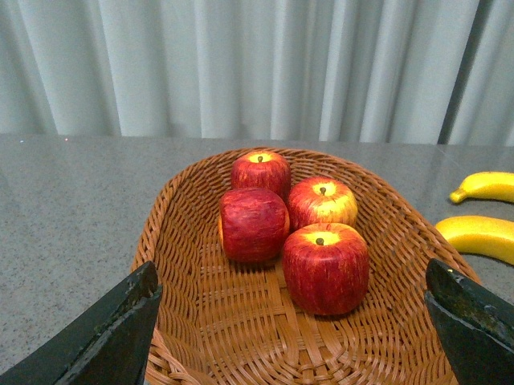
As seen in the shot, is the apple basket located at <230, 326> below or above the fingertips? In the shot, the apple basket located at <230, 326> is below the fingertips.
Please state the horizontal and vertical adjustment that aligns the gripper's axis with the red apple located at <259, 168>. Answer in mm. Go 5 mm left and 74 mm down.
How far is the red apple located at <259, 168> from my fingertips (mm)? roughly 244 mm
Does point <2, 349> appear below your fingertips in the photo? Yes.
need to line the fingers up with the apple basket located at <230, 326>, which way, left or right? Left, that's it.
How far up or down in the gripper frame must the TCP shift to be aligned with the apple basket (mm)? Estimate: 139 mm down.
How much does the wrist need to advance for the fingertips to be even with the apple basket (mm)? 85 mm or so.
